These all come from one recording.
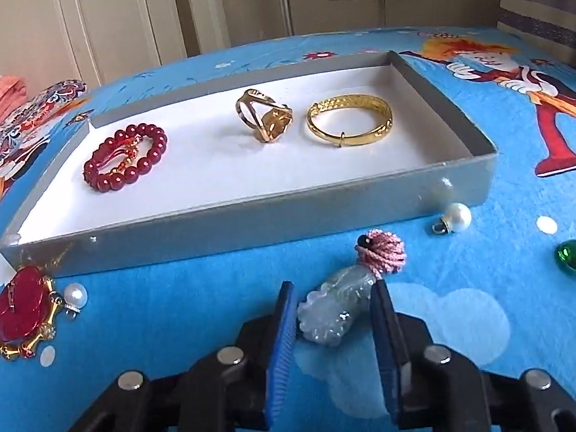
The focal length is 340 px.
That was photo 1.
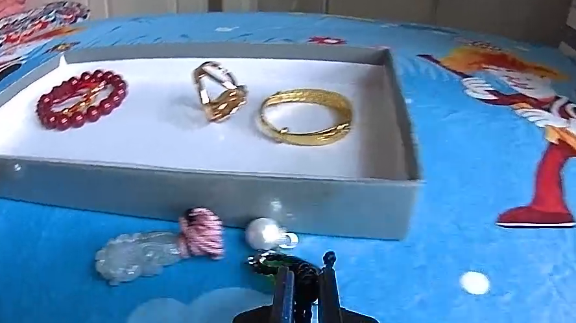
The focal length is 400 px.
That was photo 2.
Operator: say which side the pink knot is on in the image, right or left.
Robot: left
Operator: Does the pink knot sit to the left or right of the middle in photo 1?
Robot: right
